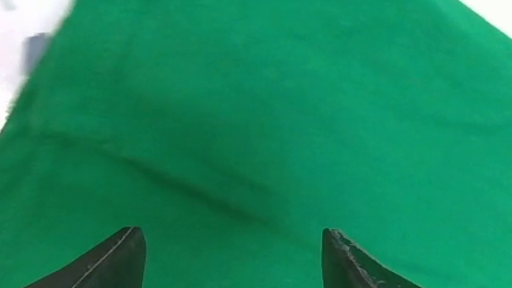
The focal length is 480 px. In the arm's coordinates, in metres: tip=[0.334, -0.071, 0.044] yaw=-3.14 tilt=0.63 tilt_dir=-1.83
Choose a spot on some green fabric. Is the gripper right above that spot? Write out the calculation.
Green fabric: at (254, 82)
Where the gripper would land: (219, 209)
Gap right in the picture ≈ 0.012 m
Gap up in the picture ≈ 0.046 m
Picture right, in the arm's axes = (cos(yaw), sin(yaw)) = (cos(-3.14), sin(-3.14)) = (-1.000, -0.002)
Picture up, in the arm's axes = (-sin(yaw), cos(yaw)) = (0.002, -1.000)
Move = gap right * picture right + gap up * picture up = 0.012 * (-1.000, -0.002) + 0.046 * (0.002, -1.000) = (-0.012, -0.046) m
New position = tip + move = (0.334, -0.071) + (-0.012, -0.046) = (0.322, -0.117) m
Length of the move = sqrt((-0.012)^2 + (-0.046)^2) = 0.048 m
Lined up (within 0.02 m)? 0.048 >= 0.02, so no
